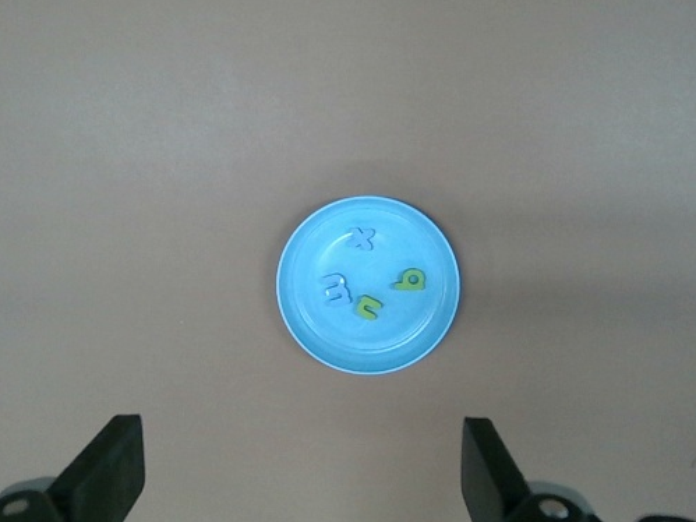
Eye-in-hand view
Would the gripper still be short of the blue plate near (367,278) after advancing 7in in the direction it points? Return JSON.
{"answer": true}
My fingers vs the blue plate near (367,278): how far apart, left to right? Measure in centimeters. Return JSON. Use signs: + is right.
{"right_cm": 4.4}
